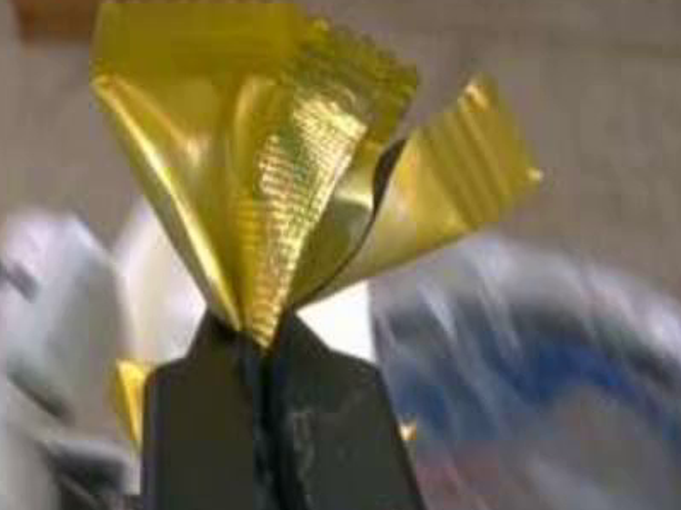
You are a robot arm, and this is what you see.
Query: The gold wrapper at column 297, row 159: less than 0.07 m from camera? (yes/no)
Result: No
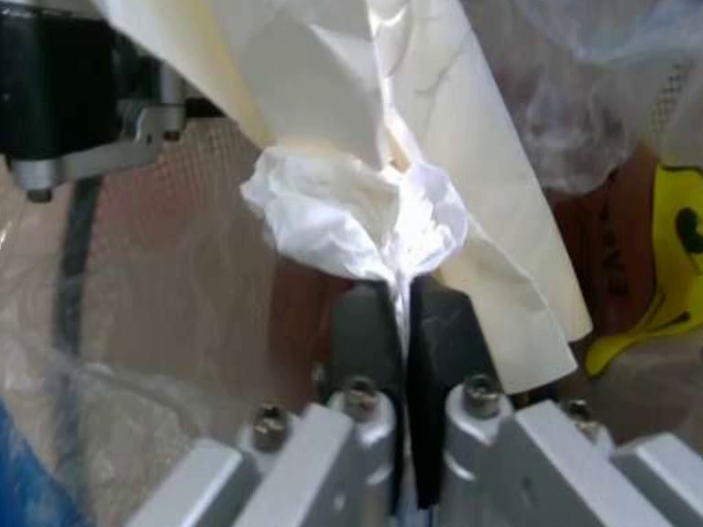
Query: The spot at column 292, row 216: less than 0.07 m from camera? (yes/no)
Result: No
